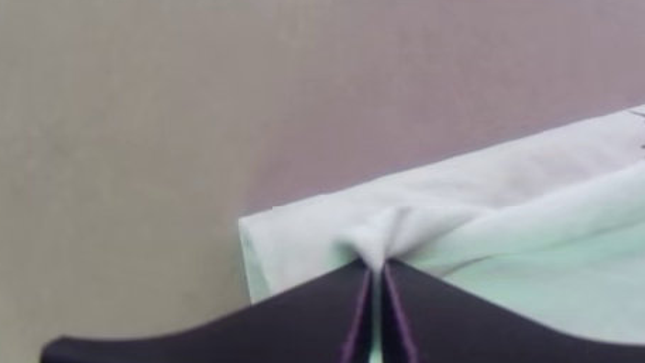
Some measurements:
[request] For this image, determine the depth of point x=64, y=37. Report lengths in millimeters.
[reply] Approximately 173 millimeters.
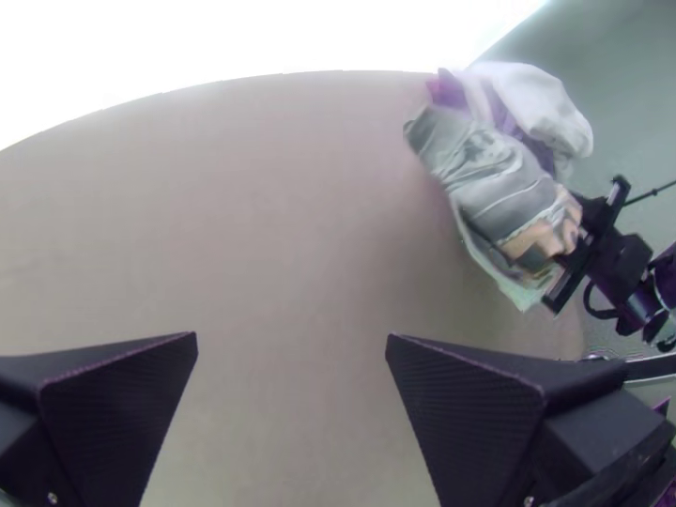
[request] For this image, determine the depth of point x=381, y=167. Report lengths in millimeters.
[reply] Approximately 414 millimeters.
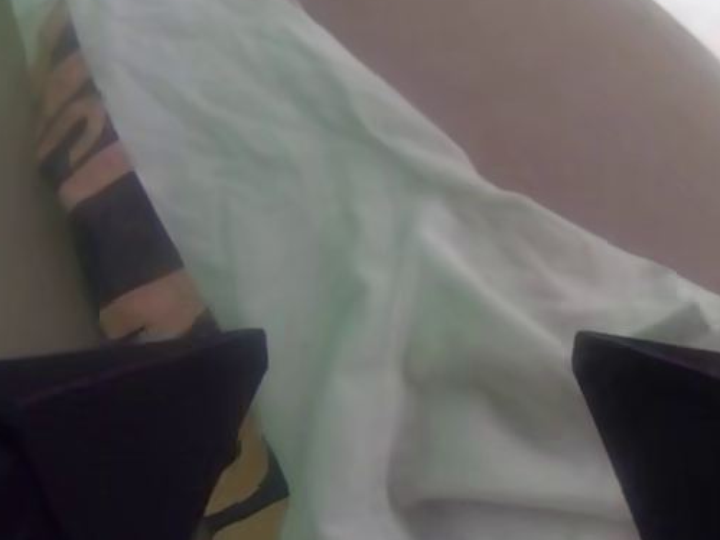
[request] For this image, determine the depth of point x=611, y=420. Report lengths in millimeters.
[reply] Approximately 84 millimeters.
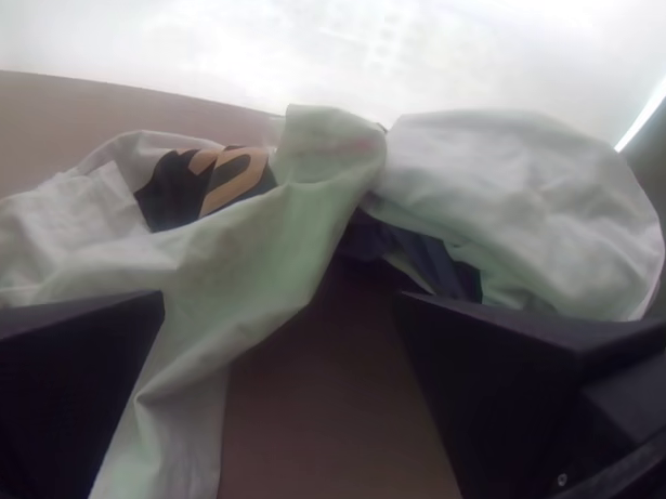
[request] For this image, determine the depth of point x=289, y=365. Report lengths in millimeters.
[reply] Approximately 324 millimeters.
